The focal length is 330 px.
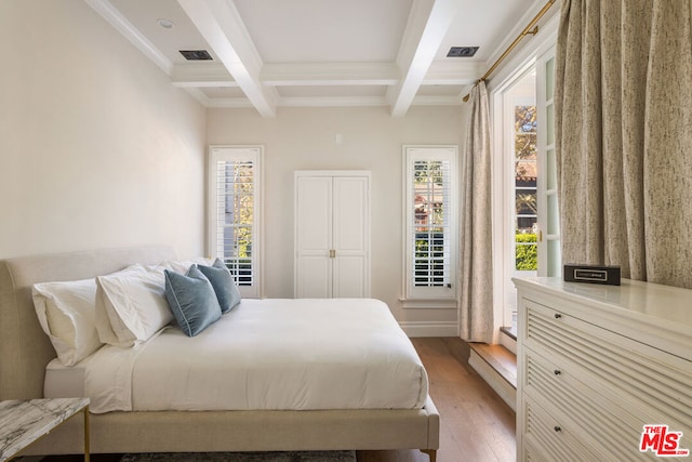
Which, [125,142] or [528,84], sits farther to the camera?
[528,84]

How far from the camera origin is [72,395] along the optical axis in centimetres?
162

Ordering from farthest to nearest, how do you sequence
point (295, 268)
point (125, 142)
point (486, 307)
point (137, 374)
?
point (295, 268), point (486, 307), point (125, 142), point (137, 374)

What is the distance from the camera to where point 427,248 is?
3.93 m

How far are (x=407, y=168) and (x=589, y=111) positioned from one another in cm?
243

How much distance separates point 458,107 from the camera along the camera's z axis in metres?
3.99

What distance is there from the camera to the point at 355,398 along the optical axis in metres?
1.67

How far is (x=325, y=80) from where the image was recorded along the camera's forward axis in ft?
10.3

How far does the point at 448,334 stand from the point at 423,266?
874 mm

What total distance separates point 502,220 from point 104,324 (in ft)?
10.4

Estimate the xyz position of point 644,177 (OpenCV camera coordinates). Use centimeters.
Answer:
(116, -21, 128)

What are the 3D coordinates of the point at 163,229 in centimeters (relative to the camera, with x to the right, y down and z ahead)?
(-170, -1, 308)

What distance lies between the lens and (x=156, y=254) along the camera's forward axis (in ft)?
9.19

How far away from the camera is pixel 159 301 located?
6.59 feet

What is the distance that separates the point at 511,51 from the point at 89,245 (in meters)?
3.50

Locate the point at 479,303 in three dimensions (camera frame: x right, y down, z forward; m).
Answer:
(1.29, 0.70, 3.18)

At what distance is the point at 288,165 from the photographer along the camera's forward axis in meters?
3.99

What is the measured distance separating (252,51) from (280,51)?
248 mm

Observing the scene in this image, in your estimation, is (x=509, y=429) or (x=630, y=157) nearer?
(x=630, y=157)

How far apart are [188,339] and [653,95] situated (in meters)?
2.43

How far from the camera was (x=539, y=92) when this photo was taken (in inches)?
96.0

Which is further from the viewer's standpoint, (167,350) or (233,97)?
(233,97)

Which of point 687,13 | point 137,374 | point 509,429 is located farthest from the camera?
point 509,429
